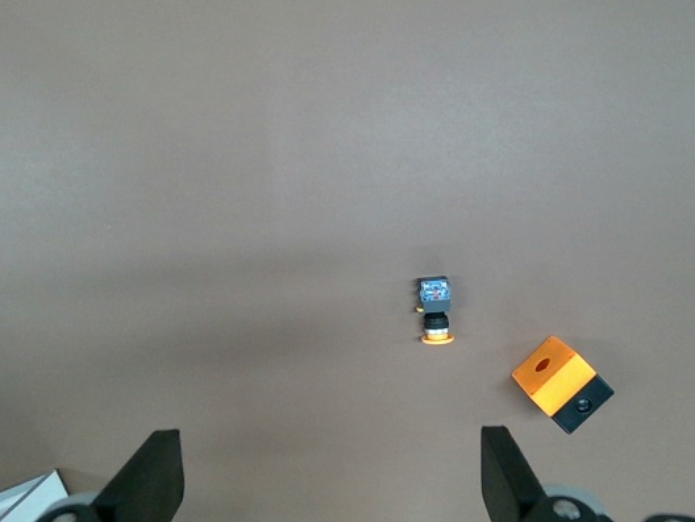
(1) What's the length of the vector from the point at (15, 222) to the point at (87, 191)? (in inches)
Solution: 3.8
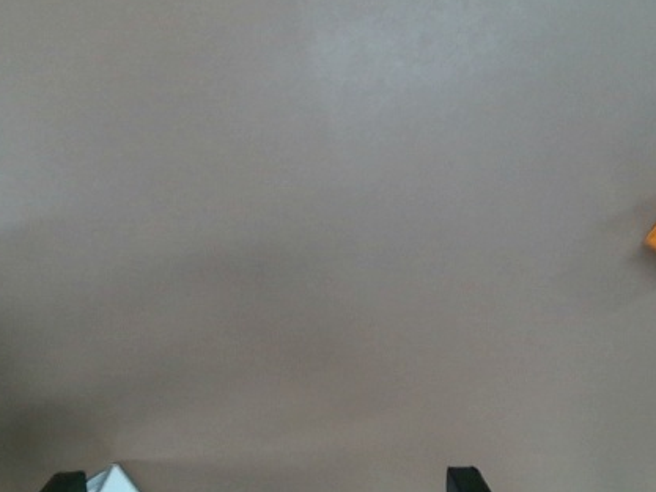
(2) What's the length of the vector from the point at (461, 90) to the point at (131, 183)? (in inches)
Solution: 12.8
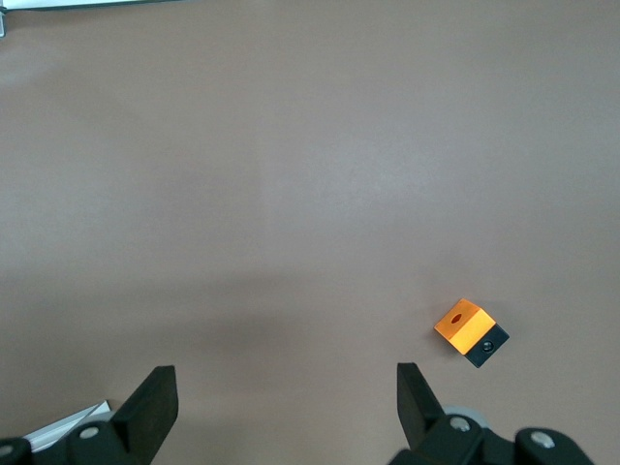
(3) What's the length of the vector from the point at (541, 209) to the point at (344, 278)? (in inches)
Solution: 14.0
